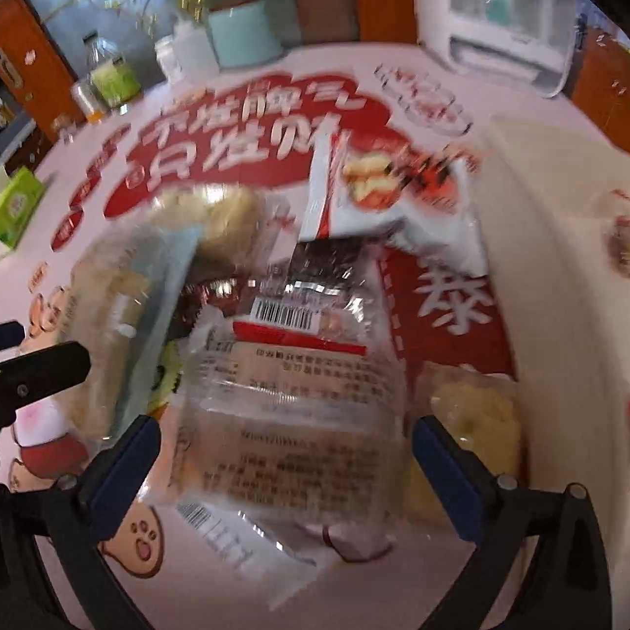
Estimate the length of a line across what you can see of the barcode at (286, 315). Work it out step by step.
True size ≈ 3.5 cm
Opposite edges: (253, 308), (313, 321)
Size in pixels = √((313 − 253)² + (321 − 308)²) = 61 px
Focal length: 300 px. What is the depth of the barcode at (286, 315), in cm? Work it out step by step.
Depth = focal length × true size ÷ size in pixels = 300 × 3.5 ÷ 61 = 17.2 cm
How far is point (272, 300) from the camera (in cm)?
17.2
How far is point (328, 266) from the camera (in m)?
0.168
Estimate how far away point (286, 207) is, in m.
0.210
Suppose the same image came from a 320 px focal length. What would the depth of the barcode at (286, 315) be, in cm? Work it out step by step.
Depth = focal length × true size ÷ size in pixels = 320 × 3.5 ÷ 61 = 18.4 cm
